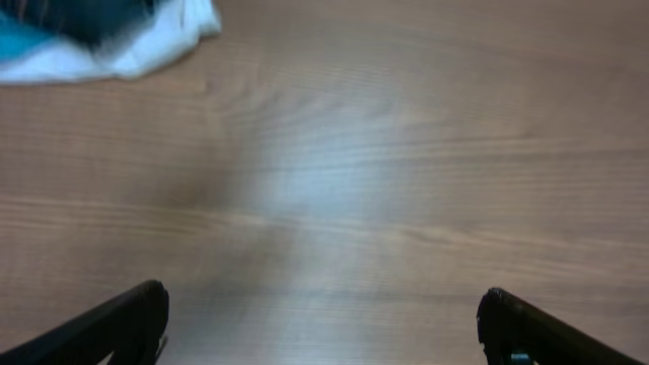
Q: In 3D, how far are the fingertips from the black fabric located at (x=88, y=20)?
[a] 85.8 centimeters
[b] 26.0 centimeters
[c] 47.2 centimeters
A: b
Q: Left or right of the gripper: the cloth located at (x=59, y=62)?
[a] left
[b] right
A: a
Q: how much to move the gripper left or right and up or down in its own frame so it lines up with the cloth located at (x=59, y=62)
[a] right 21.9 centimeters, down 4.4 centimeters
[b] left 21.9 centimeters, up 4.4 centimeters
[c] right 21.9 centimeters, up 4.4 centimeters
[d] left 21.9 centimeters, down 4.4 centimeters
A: b
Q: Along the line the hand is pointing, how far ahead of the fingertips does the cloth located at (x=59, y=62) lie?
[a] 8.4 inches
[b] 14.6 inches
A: a
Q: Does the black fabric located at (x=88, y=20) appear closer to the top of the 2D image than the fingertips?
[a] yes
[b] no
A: a
